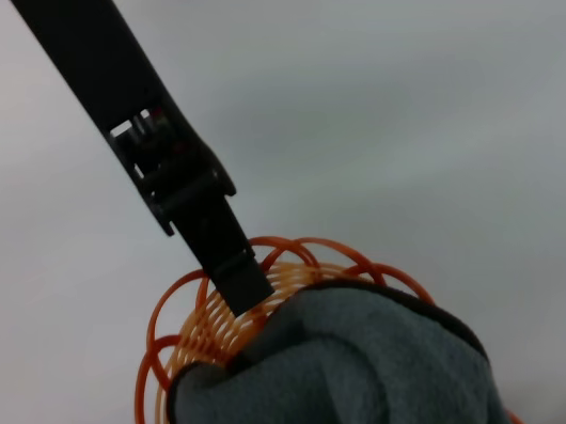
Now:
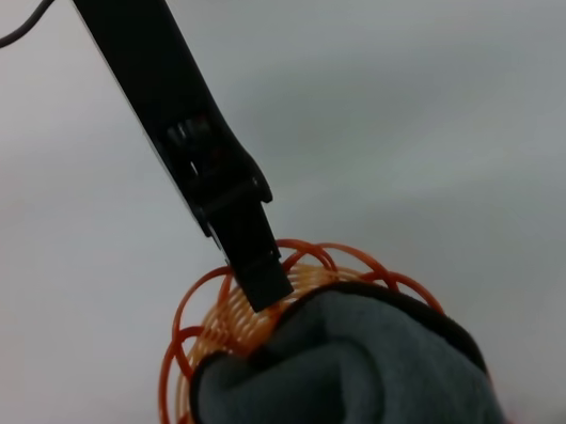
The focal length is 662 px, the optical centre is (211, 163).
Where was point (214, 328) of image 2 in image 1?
[193, 336]
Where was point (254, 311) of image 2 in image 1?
[235, 315]
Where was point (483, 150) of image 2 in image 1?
[468, 141]
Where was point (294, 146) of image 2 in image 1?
[275, 150]
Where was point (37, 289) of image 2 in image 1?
[19, 315]
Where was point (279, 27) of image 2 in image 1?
[252, 30]
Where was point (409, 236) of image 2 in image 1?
[399, 234]
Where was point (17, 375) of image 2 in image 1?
[2, 406]
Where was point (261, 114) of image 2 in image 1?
[239, 120]
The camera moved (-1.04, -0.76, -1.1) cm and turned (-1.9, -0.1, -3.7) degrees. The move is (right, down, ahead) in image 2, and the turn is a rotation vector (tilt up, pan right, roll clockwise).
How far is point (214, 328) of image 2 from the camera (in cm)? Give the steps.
Same point in image 1: (193, 336)
Lens distortion: small
Without the rotation = (193, 336) rotated by (1.9, 0.1, 3.7) degrees = (184, 311)
Disparity in x = 184 − 214 = -30 px
Pixels from centre = 184 − 211 = -27 px
Depth = (focal length × move right − pixels from centre × move ahead) ÷ disparity = (662 × (-1.04) − (-27) × (-1.1)) ÷ (-30) = (-688.48 − 29.7) ÷ (-30) = -718.18 ÷ (-30) = 23.9 cm
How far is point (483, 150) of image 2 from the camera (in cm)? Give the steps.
Same point in image 1: (468, 141)
Lens distortion: small
Without the rotation = (468, 141) rotated by (1.9, 0.1, 3.7) degrees = (471, 136)
Disparity in y = 136 − 150 = -14 px
Pixels from centre = 136 − 163 = -27 px
Depth = (focal length × move down − pixels from centre × move ahead) ÷ disparity = (662 × (-0.76) − (-27) × (-1.1)) ÷ (-14) = (-503.12 − 29.7) ÷ (-14) = -532.82 ÷ (-14) = 38.1 cm
